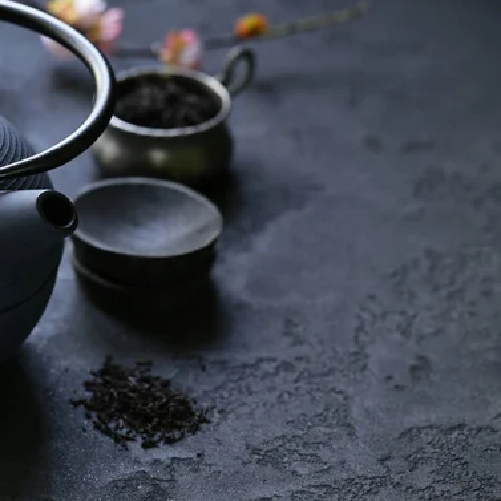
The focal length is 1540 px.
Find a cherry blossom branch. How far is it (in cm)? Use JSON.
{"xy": [231, 37], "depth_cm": 104.7}
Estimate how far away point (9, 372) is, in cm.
74.8
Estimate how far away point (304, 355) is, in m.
0.767
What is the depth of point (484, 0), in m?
1.143
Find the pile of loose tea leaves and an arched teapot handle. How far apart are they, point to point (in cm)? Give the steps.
Pile of loose tea leaves: at (138, 405), depth: about 72.6 cm
Arched teapot handle: at (1, 15), depth: about 71.4 cm
Gap across the image: about 19.3 cm
Depth gap = 72.6 - 71.4 = 1.2 cm
Distance = sqrt(gap across the image^2 + depth gap^2) = sqrt(19.3^2 + 1.2^2) = 19.3 cm
